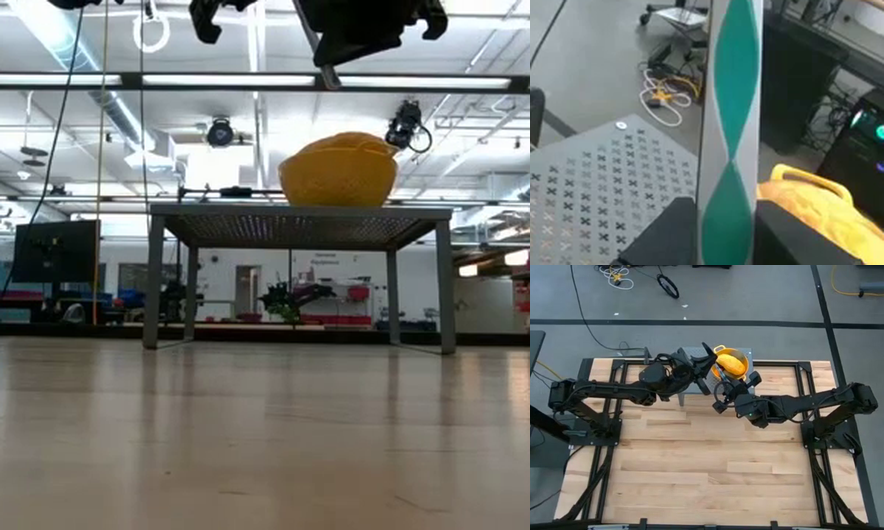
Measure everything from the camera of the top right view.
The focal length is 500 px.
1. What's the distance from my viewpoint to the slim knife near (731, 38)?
Roughly 10.0 cm from the viewpoint.
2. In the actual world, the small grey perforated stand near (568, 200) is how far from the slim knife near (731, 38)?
Close to 24.8 cm.
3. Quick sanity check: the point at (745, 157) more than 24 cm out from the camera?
No.
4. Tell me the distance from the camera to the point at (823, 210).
Estimated at 21.7 cm.
